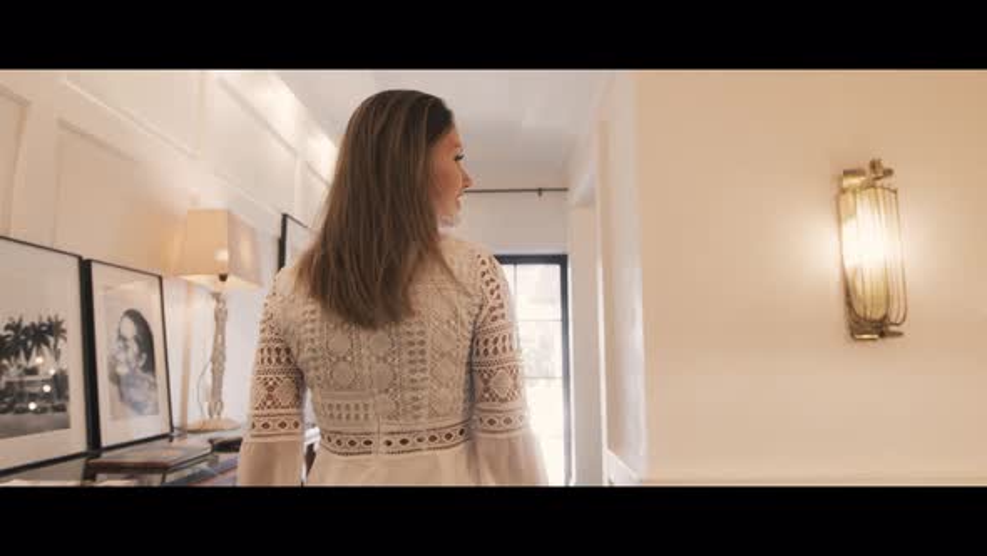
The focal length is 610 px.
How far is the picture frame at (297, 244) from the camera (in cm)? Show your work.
Edges: (285, 213), (279, 269)
Actual span ~ 30.8 cm
Span in pixels = sqrt((285 - 279)**2 + (269 - 213)**2) = 56 px
Depth = focal length * actual span / span in pixels = 610 * 30.8 / 56 = 335.5 cm
